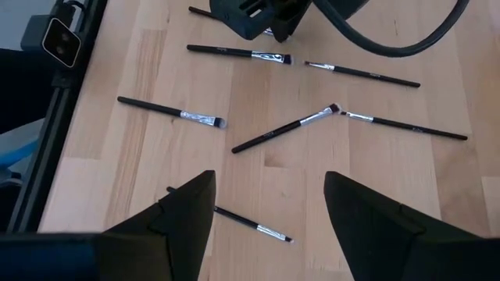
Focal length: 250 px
<question>Is the gap between the fingertips and the thin brush at pixel (278, 58) smaller than 12 centimeters? (Y/N)</question>
<answer>N</answer>
